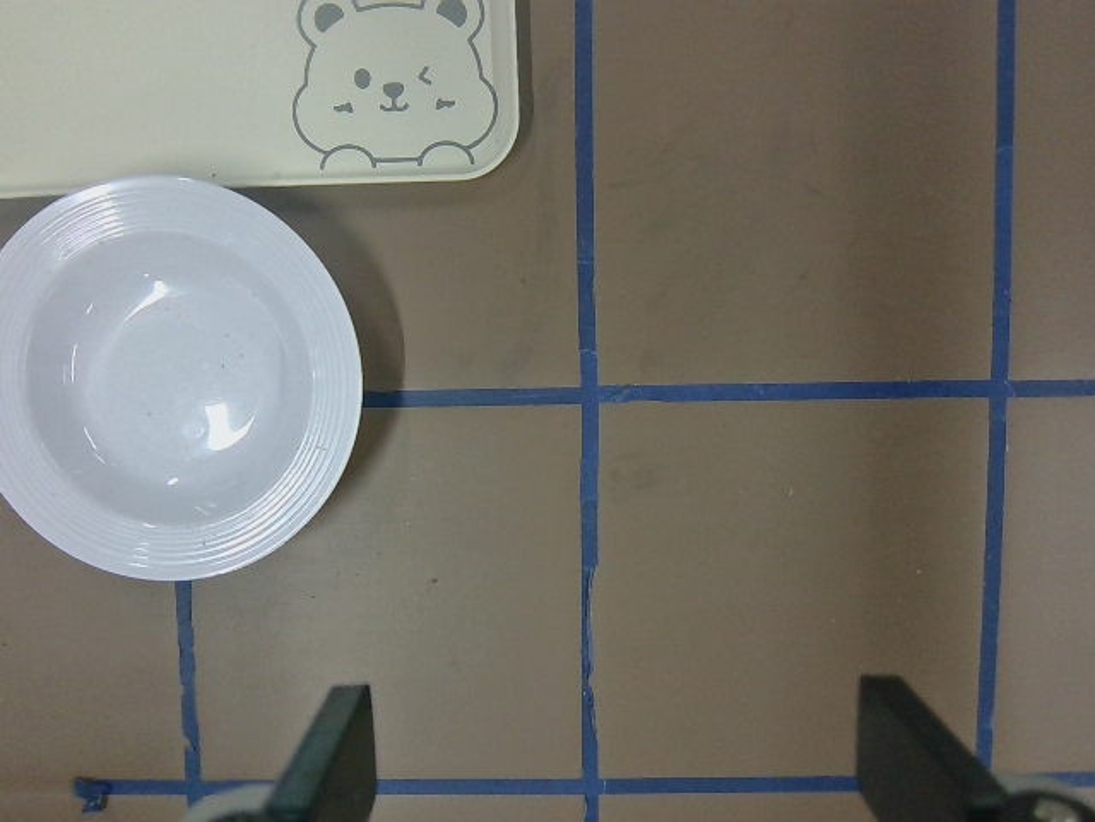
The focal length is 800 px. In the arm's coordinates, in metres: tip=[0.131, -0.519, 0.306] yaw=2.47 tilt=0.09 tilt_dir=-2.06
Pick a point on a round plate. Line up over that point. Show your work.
Round plate: pixel (180, 363)
Going straight down, the gripper lands at: (582, 497)
Offset right in the image ≈ -0.232 m
Offset up in the image ≈ 0.085 m
Image right, in the arm's axes = (cos(yaw), sin(yaw)) = (cos(2.47), sin(2.47)) = (-0.783, 0.622)
Image up, in the arm's axes = (-sin(yaw), cos(yaw)) = (-0.622, -0.783)
Move = offset right × image right + offset up × image up = -0.232 × (-0.783, 0.622) + 0.085 × (-0.622, -0.783) = (0.129, -0.211) m
New position = tip + move = (0.131, -0.519) + (0.129, -0.211) = (0.260, -0.730) m
Distance to move = √(0.129² + (-0.211)²) = 0.247 m
Already lined up (within 0.02 m)? 0.247 ≥ 0.02, so no
